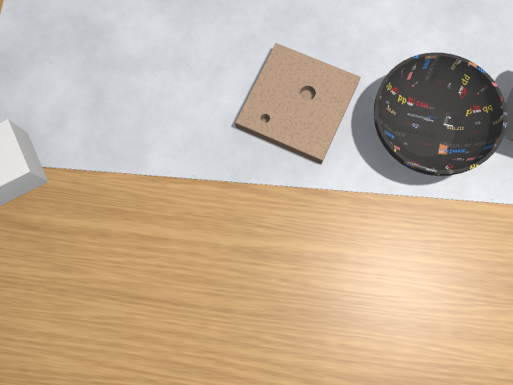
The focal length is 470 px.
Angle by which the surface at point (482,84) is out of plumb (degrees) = 12 degrees
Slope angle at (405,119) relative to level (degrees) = 0 degrees
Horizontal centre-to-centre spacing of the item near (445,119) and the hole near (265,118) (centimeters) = 13.5 centimeters
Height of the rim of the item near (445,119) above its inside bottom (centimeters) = 3.7 centimeters
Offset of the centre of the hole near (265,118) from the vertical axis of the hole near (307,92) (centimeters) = 4.2 centimeters
